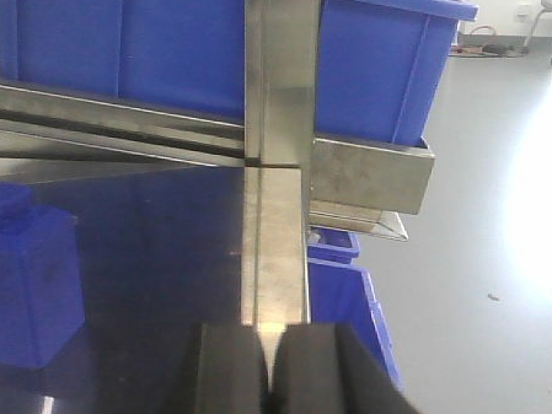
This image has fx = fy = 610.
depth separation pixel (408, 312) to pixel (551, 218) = 0.44 metres
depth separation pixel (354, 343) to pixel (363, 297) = 1.06 metres
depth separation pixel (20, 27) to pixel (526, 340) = 0.81 metres
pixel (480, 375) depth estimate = 1.30 metres
